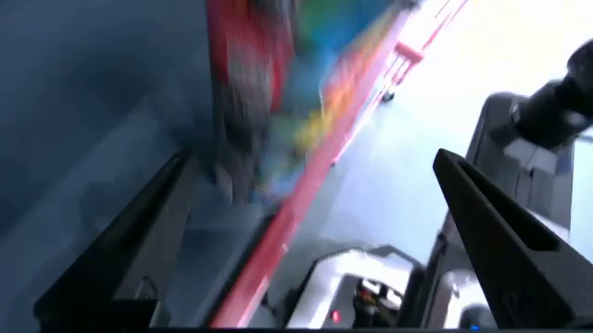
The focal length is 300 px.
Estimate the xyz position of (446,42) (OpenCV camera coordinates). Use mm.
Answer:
(878, -774, 1789)

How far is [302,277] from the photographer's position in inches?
43.84

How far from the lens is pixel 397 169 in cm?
140.1

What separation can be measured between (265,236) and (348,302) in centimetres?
80.9

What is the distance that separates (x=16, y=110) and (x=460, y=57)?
203.3 centimetres

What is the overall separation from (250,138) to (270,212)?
113 millimetres

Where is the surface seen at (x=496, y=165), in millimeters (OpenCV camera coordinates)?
(300, -12, 458)

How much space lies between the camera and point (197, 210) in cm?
23.2

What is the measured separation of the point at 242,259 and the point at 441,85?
1742 mm

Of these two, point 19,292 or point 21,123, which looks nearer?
point 19,292

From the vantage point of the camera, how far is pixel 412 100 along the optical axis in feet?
5.13

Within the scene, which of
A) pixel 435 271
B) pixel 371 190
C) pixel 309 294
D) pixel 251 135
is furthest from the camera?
pixel 371 190

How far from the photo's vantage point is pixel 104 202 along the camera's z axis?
0.726ft

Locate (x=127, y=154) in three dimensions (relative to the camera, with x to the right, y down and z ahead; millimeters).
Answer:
(-132, -14, 237)

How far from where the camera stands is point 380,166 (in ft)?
4.54

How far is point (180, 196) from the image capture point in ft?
0.36

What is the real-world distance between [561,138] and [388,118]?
1.06 m

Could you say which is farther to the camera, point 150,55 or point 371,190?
point 371,190

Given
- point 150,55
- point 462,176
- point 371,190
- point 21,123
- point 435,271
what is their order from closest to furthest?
point 462,176 < point 21,123 < point 150,55 < point 435,271 < point 371,190

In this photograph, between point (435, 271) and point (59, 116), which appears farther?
point (435, 271)

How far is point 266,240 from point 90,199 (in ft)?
0.43

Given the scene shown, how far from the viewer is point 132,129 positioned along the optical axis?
0.25 meters

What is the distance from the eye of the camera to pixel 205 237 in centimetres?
22.6
